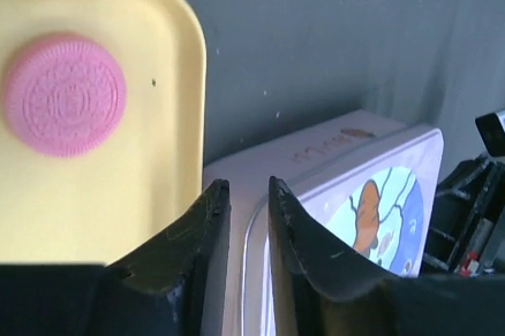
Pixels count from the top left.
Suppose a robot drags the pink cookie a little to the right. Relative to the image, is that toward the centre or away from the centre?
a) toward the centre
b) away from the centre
a)
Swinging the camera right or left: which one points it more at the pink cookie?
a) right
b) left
b)
